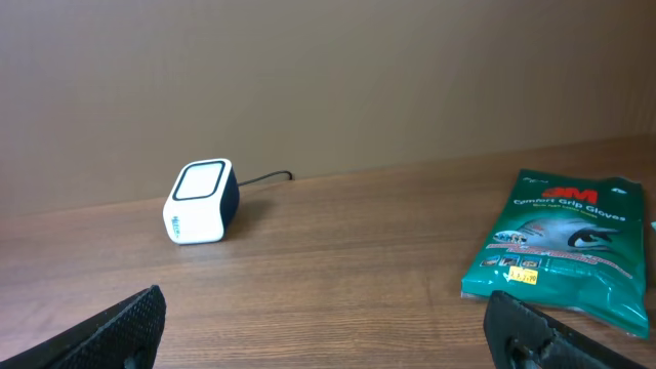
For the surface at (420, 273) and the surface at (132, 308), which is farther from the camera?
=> The surface at (420, 273).
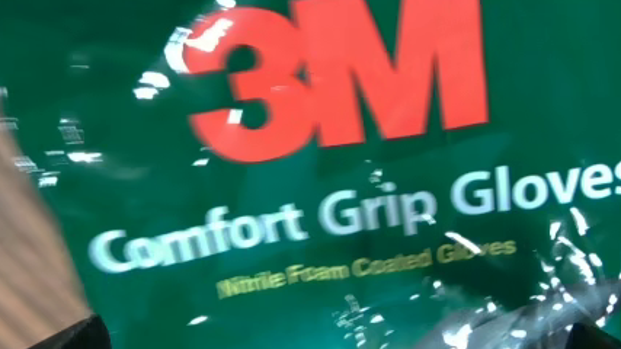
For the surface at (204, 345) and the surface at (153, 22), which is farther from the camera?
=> The surface at (204, 345).
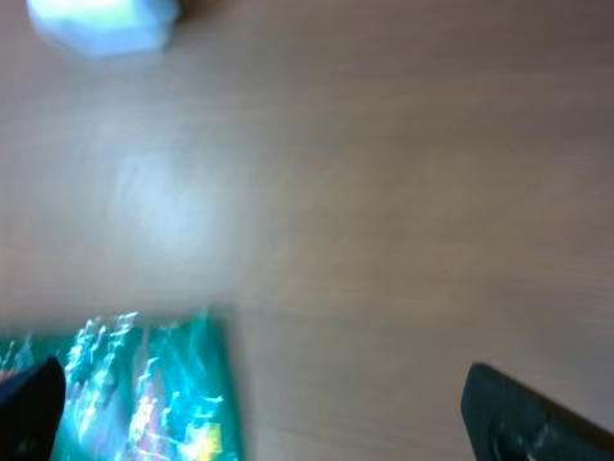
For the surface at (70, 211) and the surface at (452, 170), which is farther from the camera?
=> The surface at (70, 211).
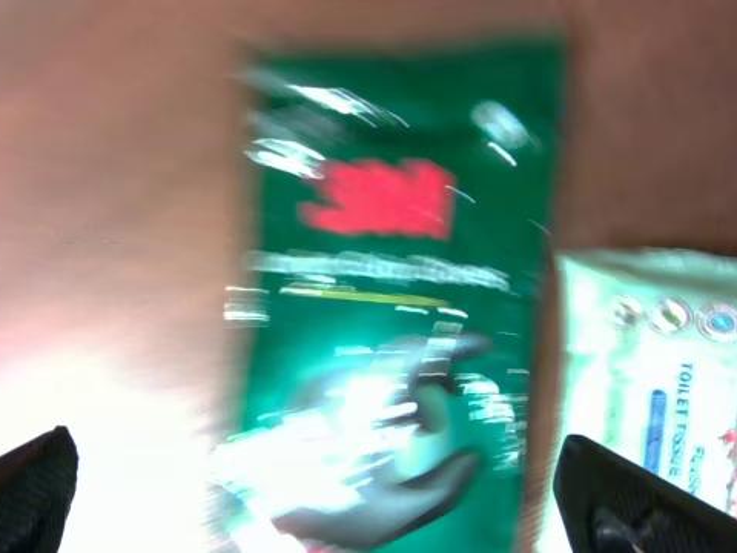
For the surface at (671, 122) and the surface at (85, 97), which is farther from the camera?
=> The surface at (85, 97).
